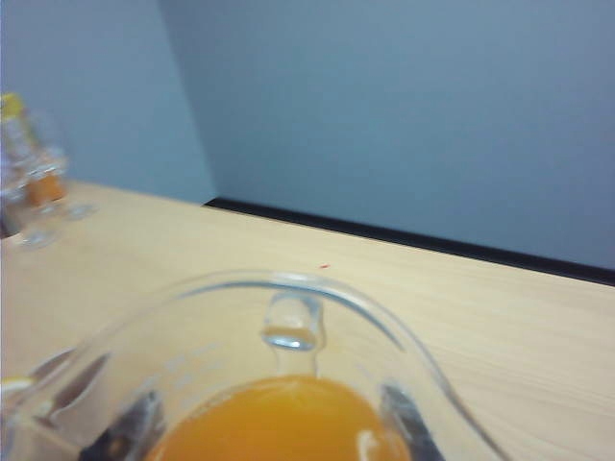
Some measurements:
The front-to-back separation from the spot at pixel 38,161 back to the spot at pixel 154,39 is 1.14 m.
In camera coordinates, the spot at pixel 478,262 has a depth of 0.53 m.
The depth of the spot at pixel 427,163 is 1.63 m.
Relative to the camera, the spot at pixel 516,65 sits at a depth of 1.30 m.
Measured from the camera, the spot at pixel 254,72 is 1.85 m away.
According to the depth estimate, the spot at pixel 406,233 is 1.86 m from the camera.
